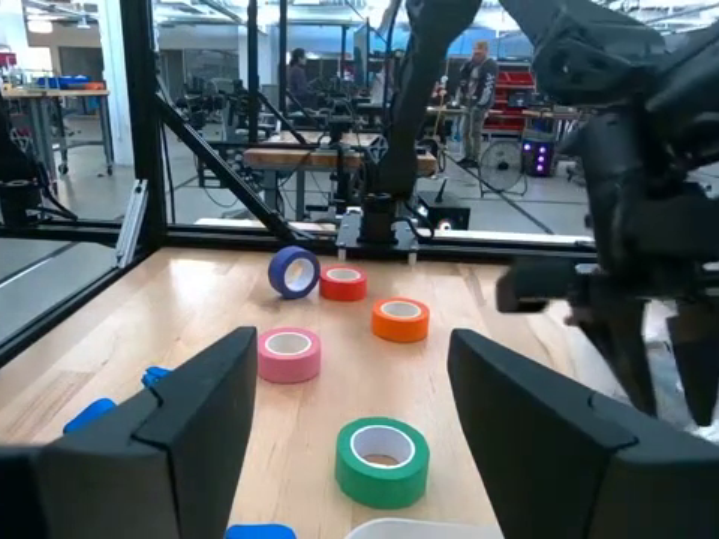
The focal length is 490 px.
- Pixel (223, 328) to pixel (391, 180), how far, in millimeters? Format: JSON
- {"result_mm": 335}
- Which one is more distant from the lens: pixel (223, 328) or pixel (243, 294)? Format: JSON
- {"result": "pixel (243, 294)"}
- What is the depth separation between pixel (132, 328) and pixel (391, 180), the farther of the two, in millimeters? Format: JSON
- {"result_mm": 210}
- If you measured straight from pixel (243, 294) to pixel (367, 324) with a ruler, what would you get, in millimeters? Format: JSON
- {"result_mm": 167}
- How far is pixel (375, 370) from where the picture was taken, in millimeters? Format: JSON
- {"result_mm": 458}
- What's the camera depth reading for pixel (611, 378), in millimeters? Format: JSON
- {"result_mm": 475}
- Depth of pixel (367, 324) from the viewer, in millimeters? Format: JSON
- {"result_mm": 549}
